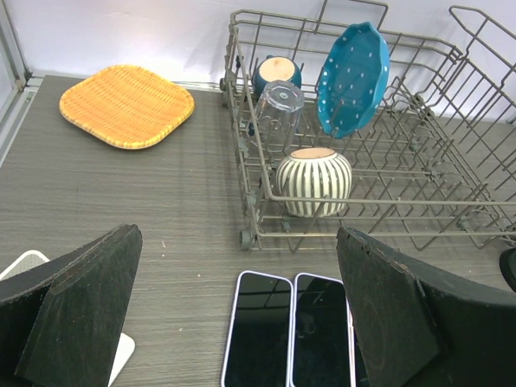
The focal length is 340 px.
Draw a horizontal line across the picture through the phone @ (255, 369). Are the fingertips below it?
no

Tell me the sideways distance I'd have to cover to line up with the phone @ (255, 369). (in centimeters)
1.5 centimeters right

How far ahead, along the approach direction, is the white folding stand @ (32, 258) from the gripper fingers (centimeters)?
~6.7 centimeters

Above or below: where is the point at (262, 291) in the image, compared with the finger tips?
below

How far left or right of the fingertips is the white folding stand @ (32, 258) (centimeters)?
18.7 centimeters left

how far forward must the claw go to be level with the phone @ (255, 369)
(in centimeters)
~0.7 centimeters

